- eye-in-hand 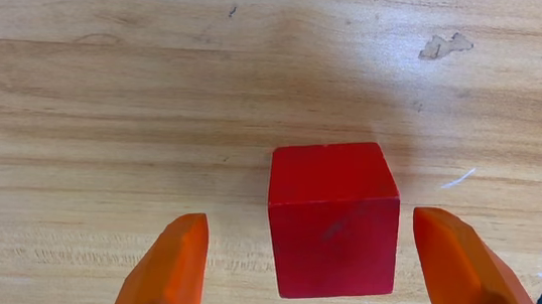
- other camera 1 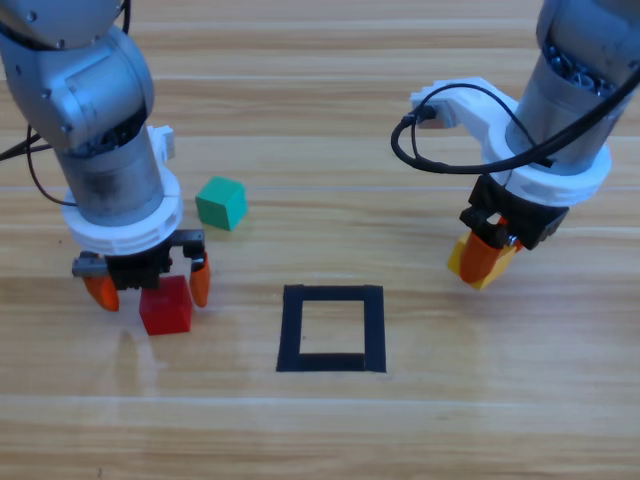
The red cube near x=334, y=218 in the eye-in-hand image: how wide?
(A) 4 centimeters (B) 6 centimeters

(A)

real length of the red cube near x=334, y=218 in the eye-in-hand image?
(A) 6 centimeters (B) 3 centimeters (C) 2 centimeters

(A)

